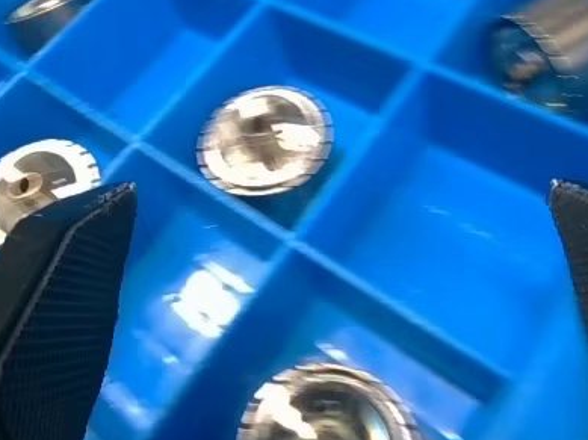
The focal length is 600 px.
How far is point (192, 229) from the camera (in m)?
0.19
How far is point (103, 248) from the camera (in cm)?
8.7
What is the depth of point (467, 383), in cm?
14.5
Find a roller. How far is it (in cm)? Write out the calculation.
Position in the image: (328, 436)
Opposite edges: (239, 429), (417, 429)
Size in the image = 417 - 239 = 178 px
Physical size ~ 4.0 cm
Distance from the camera = focal length * physical size / size in the image = 600 * 4.0 / 178 = 13.5 cm
